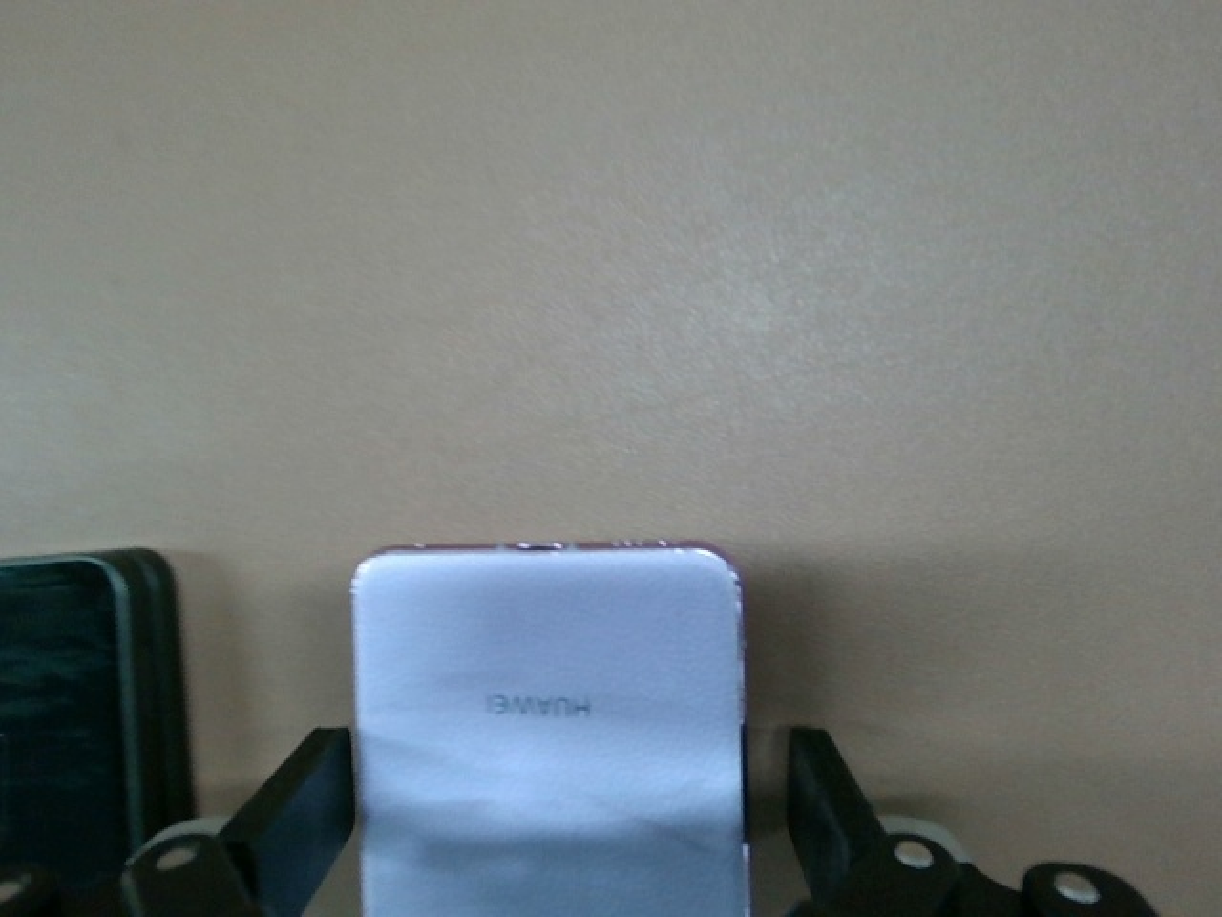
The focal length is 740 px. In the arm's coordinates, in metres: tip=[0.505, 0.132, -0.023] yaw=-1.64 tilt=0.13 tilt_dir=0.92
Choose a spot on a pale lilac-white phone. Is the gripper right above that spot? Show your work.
Pale lilac-white phone: pixel (545, 661)
Going straight down, the gripper lands at: (570, 746)
Offset right in the image ~ 0.001 m
Offset up in the image ~ 0.027 m
Image right, in the arm's axes = (cos(yaw), sin(yaw)) = (cos(-1.64), sin(-1.64)) = (-0.069, -0.998)
Image up, in the arm's axes = (-sin(yaw), cos(yaw)) = (0.998, -0.069)
Move = offset right * image right + offset up * image up = 0.001 * (-0.069, -0.998) + 0.027 * (0.998, -0.069) = (0.027, -0.003) m
New position = tip + move = (0.505, 0.132) + (0.027, -0.003) = (0.532, 0.129) m
Distance to move = sqrt(0.027**2 + (-0.003)**2) = 0.027 m
Lined up (within 0.02 m)? 0.027 >= 0.02, so no
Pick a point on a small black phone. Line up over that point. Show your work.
Small black phone: pixel (79, 705)
Going straight down, the gripper lands at: (570, 746)
Offset right in the image ~ -0.094 m
Offset up in the image ~ 0.017 m
Image right, in the arm's axes = (cos(yaw), sin(yaw)) = (cos(-1.64), sin(-1.64)) = (-0.069, -0.998)
Image up, in the arm's axes = (-sin(yaw), cos(yaw)) = (0.998, -0.069)
Move = offset right * image right + offset up * image up = -0.094 * (-0.069, -0.998) + 0.017 * (0.998, -0.069) = (0.023, 0.093) m
New position = tip + move = (0.505, 0.132) + (0.023, 0.093) = (0.528, 0.225) m
Distance to move = sqrt(0.023**2 + 0.093**2) = 0.096 m
Lined up to begin with (within 0.02 m)? 0.096 >= 0.02, so no
